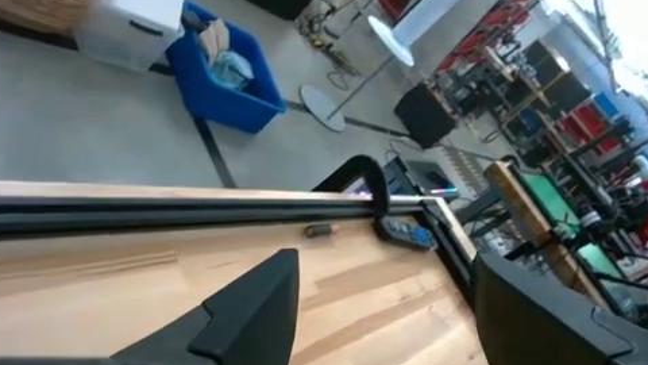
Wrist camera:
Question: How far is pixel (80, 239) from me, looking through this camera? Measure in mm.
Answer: 312 mm

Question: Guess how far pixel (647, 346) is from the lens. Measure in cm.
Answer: 5.8 cm

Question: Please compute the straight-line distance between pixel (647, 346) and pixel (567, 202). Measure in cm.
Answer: 200.9 cm

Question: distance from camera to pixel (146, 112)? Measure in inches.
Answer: 69.0 in

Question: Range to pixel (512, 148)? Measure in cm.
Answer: 442.6 cm

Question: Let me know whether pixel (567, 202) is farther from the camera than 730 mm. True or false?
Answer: True

